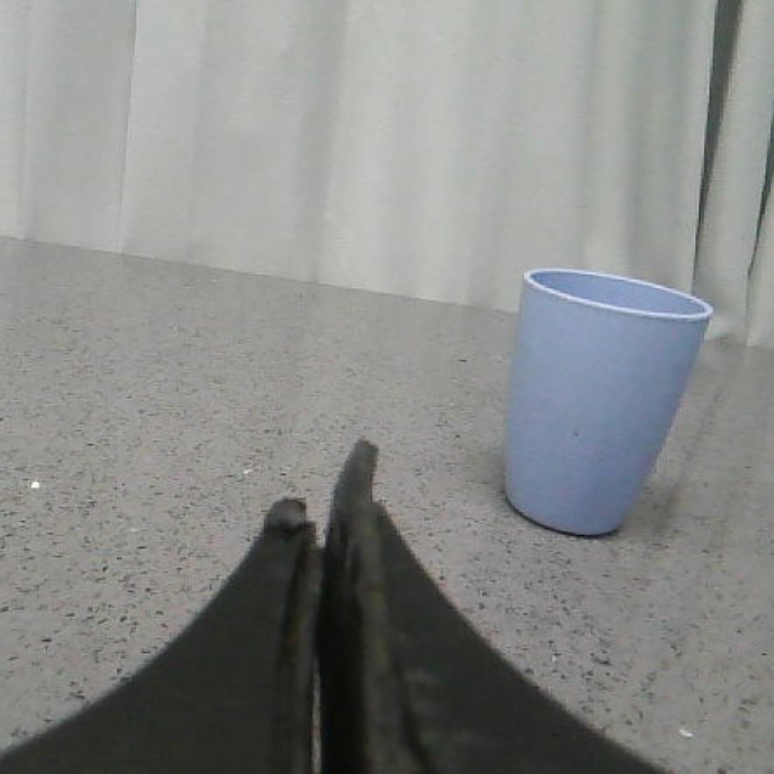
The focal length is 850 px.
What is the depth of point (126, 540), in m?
0.322
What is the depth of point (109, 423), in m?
0.424
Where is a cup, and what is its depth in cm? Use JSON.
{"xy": [600, 399], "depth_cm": 34.8}
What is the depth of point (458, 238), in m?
0.771
